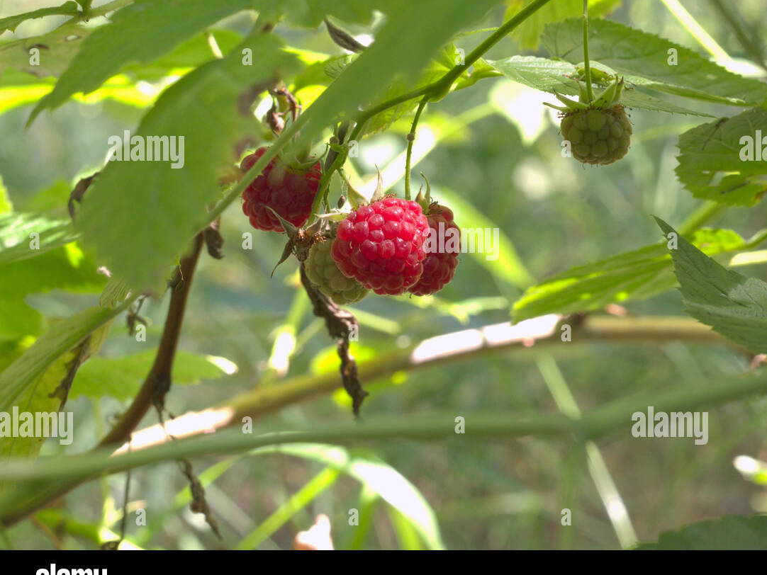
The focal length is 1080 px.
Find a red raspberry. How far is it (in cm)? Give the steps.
Location: (383, 245)
Edge pixels: (354, 277), (417, 205)
Apparent span = sqrt((417 - 354)^2 + (277 - 205)^2) = 96 px
Real span: about 1.7 cm
Distance from the camera = focal length * real span / apparent span = 1080 * 1.7 / 96 = 19.1 cm
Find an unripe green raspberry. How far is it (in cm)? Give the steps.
Location: (597, 134)
Edge pixels: (561, 132), (629, 136)
Apparent span = sqrt((629 - 561)^2 + (136 - 132)^2) = 68 px
Real span: about 1.2 cm
Distance from the camera = focal length * real span / apparent span = 1080 * 1.2 / 68 = 19.1 cm
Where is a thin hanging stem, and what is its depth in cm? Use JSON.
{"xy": [586, 37], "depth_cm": 17.5}
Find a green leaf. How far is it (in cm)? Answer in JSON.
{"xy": [655, 62], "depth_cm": 19.2}
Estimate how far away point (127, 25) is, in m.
0.148
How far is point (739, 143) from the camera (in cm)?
19.9
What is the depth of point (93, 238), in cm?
14.4
